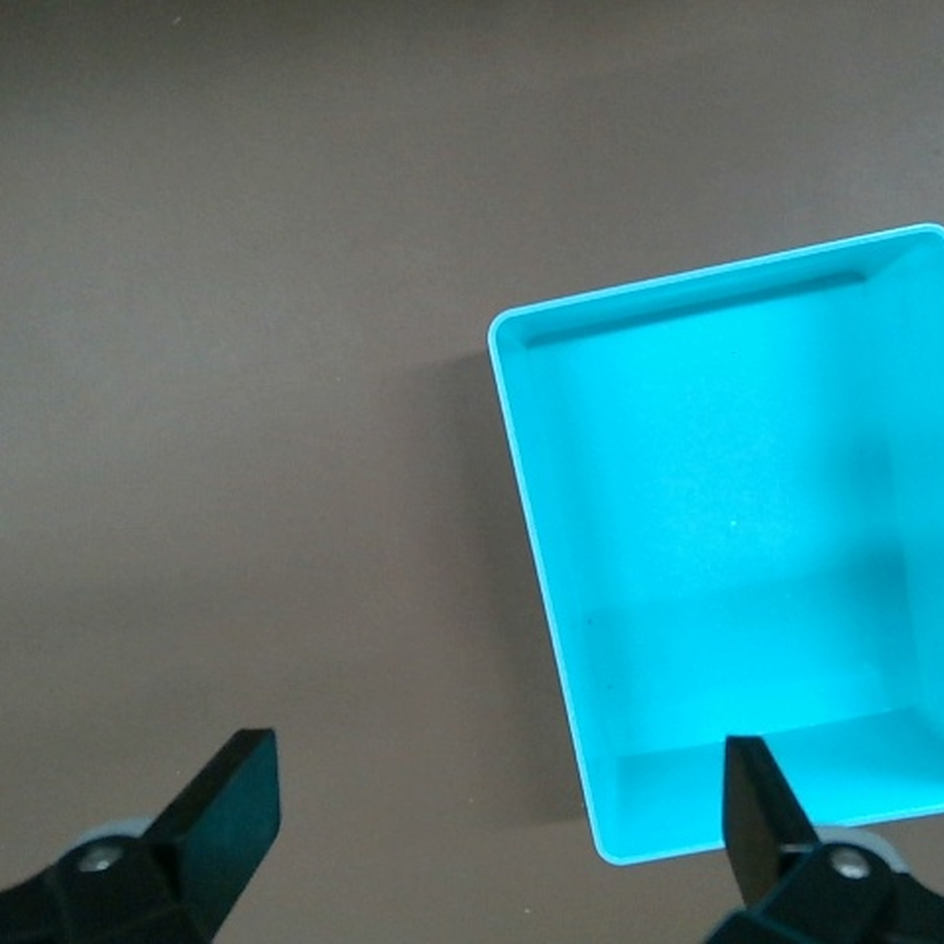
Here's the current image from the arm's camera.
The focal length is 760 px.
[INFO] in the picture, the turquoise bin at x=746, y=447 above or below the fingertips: above
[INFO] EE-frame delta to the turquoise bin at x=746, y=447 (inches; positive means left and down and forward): [-5, -2, 13]
